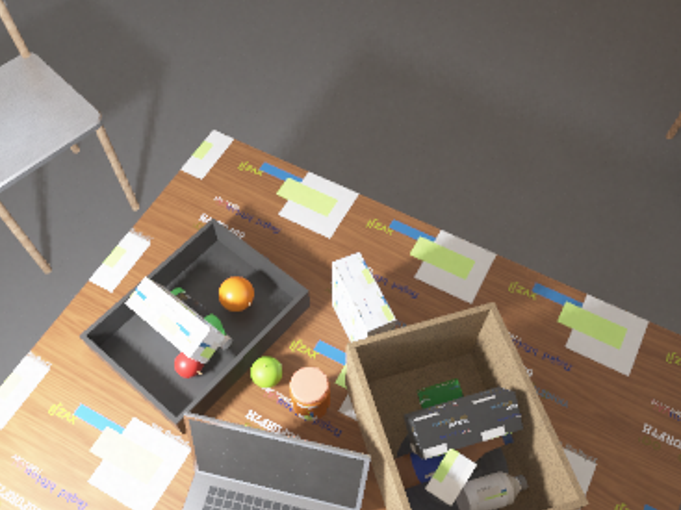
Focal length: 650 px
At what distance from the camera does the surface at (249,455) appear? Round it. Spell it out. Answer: one hundred nineteen centimetres
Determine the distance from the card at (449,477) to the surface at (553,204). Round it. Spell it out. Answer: one hundred fifty-five centimetres
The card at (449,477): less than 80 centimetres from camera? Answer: no
